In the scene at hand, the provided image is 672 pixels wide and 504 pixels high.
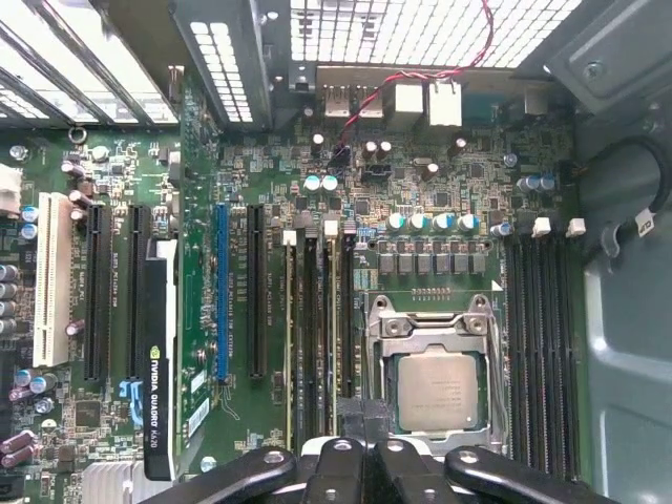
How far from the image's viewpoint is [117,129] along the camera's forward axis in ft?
0.736

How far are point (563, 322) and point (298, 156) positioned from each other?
0.577ft

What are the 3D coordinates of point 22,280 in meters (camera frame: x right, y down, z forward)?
(-0.161, 0.012, 0.212)

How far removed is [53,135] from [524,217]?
0.262m

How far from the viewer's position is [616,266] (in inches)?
8.71

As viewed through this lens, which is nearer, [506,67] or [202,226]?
[202,226]

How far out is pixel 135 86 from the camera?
0.591 feet

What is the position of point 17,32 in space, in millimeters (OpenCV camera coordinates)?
(-108, -77, 141)

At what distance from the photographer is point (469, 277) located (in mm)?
234

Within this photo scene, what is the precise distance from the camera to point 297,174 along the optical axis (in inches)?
9.09

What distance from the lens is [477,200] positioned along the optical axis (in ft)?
0.781

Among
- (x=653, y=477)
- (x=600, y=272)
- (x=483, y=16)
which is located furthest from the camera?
(x=600, y=272)

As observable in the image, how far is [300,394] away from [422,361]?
6.7 cm

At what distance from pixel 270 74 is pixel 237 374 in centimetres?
15.4

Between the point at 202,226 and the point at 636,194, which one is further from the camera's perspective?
the point at 636,194

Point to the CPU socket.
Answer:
(439, 391)

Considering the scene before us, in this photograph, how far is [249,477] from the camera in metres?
0.092

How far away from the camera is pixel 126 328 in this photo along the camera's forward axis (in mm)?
216
